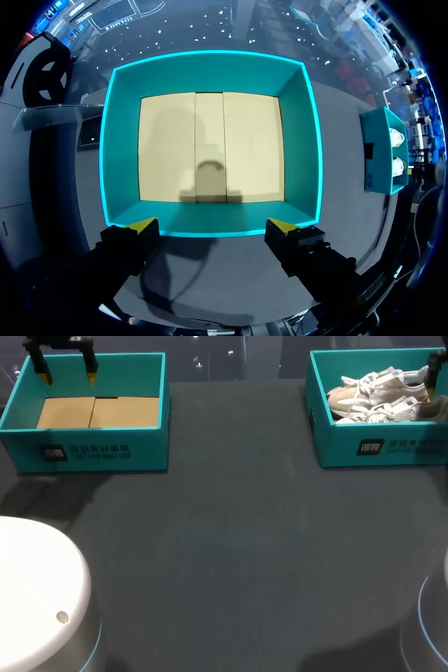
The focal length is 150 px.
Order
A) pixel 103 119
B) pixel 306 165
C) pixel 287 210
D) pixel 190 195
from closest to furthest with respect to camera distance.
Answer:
pixel 103 119, pixel 306 165, pixel 287 210, pixel 190 195

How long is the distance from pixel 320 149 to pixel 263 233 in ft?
0.537

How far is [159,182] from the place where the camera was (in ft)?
1.075

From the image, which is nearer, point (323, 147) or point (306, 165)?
point (306, 165)

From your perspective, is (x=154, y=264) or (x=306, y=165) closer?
(x=306, y=165)

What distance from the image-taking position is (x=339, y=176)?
1.138ft

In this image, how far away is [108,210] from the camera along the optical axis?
0.662 ft

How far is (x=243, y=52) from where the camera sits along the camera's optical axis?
19.6 cm

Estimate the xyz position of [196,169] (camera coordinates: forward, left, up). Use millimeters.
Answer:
(329, 46, -6)

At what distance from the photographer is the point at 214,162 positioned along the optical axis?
1.083 feet

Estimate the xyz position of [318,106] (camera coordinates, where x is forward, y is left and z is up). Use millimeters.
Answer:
(344, -305, 182)

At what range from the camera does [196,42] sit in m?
0.334

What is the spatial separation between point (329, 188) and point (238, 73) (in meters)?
0.397

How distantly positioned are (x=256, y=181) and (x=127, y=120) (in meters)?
0.323

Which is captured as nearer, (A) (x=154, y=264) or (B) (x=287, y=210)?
(B) (x=287, y=210)

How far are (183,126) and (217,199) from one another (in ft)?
0.607

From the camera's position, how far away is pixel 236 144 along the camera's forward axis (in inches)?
13.04

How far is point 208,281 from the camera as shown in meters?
0.340

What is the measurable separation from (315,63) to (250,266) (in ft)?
2.306

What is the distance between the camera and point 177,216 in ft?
0.818

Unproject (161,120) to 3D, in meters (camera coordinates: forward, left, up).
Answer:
(0.326, 0.133, 0.110)

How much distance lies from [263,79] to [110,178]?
36.2 centimetres

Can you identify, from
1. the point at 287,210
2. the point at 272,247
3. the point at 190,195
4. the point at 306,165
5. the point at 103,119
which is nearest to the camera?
the point at 272,247
